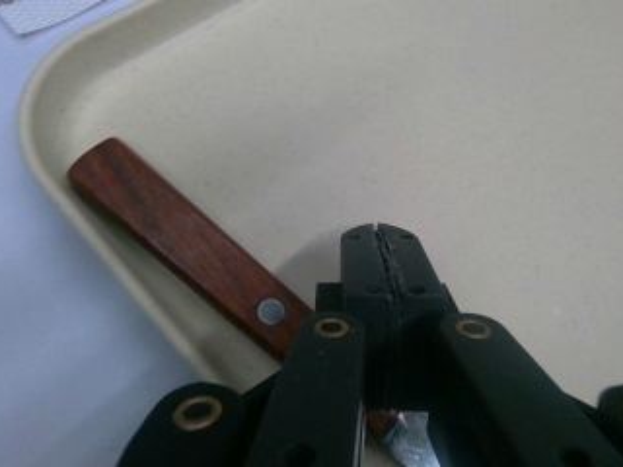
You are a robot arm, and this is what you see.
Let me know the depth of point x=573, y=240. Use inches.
4.9
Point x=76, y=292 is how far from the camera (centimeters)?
11.0
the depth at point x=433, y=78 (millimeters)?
142
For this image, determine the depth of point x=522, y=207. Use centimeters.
12.8
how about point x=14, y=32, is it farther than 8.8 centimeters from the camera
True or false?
true
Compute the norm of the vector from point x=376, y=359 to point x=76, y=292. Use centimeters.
7.9
